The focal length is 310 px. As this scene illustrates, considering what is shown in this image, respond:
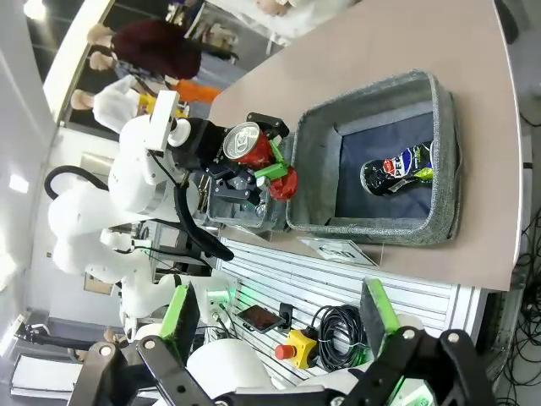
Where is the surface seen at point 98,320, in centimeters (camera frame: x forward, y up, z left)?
(527.8, -229.7, 354.2)

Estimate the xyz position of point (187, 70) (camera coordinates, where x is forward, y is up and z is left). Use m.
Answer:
(2.088, 1.046, 0.634)

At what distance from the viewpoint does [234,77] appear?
224.4 cm

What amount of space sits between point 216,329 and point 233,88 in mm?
938

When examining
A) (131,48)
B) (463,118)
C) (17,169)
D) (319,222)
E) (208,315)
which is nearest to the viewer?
(463,118)

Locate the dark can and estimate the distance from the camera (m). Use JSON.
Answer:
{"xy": [397, 169], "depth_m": 0.397}

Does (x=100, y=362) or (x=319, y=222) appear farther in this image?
(x=319, y=222)

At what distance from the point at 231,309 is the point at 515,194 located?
1005 mm

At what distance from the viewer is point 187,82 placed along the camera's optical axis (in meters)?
2.56

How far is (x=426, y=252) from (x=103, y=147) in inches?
257.77

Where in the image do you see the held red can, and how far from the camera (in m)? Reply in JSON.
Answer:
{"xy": [247, 142], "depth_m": 0.372}

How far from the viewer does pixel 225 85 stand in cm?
228.5

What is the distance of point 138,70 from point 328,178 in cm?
209.6

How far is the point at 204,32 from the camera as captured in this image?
3516 millimetres

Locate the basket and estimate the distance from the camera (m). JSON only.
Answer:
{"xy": [448, 152], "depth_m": 0.331}

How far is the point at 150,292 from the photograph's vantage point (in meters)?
1.01

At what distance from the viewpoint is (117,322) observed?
5.48m

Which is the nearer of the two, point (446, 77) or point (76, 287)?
point (446, 77)

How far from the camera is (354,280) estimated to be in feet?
2.15

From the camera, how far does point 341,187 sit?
561mm
